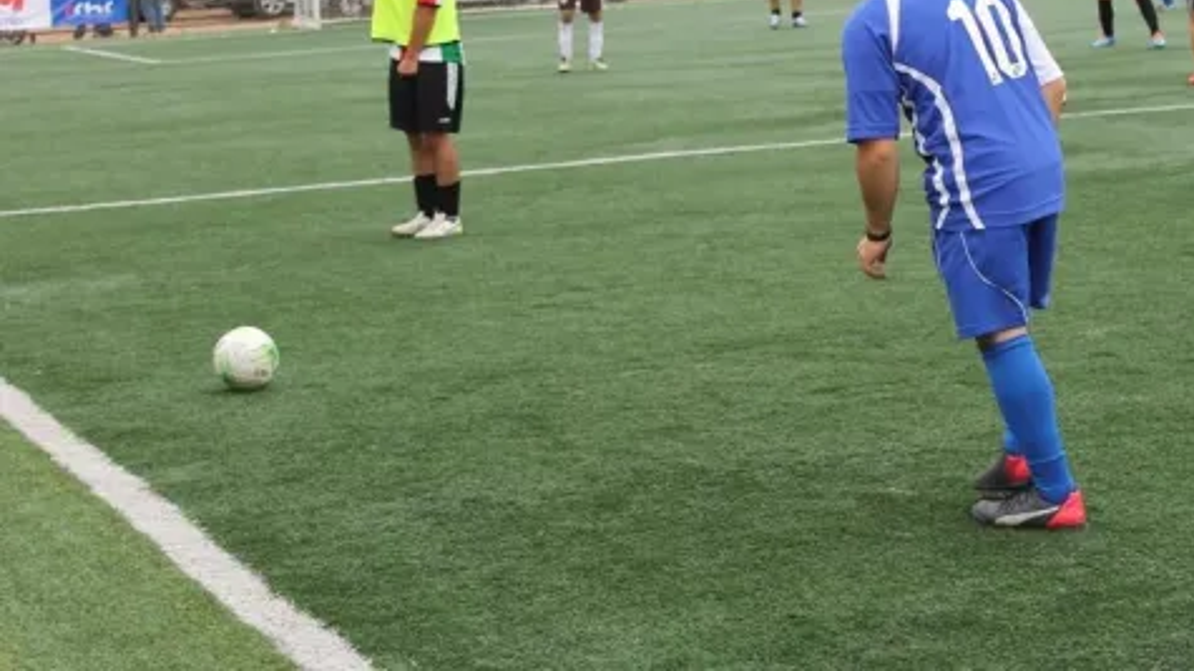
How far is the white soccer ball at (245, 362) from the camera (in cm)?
711.9
